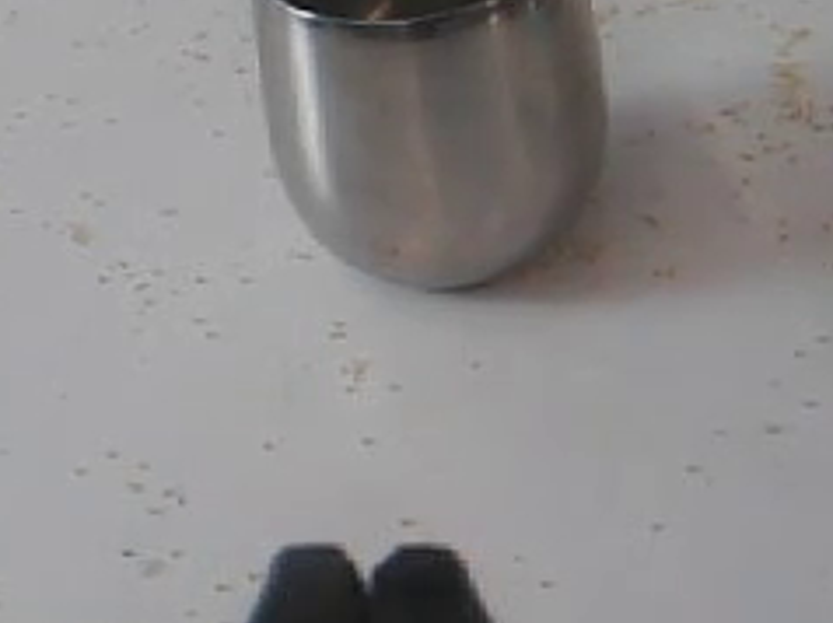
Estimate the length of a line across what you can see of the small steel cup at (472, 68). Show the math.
Physical span ≈ 7.0 cm
Endpoints: (262, 99), (598, 51)
Span in pixels = √((598 − 262)² + (99 − 51)²) = 339 px
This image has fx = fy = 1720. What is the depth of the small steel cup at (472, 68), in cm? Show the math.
Distance from the camera = focal length × physical span / span in pixels = 1720 × 7.0 / 339 = 35.5 cm
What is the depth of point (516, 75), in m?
0.34
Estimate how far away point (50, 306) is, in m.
0.39
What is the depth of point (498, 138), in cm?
34.0
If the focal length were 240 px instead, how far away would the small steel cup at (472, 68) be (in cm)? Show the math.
Distance from the camera = focal length × physical span / span in pixels = 240 × 7.0 / 339 = 5.0 cm
